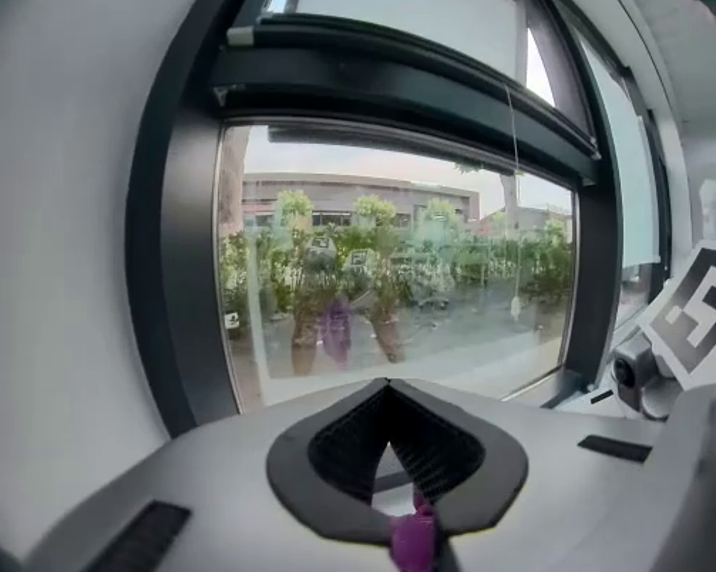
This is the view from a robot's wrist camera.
Prompt: Can you tell how far the surface at (466, 147) is from the camera? Roughly is fine. Spell it out.
Response: Twelve inches

Prompt: If you measured straight from the surface at (194, 241) to the surface at (443, 407) with a ruler, what would you get? Roughly is fine. Spell it out.
Response: Eleven inches

Prompt: Under 30 inches from the camera, the surface at (383, 235)?
Response: Yep

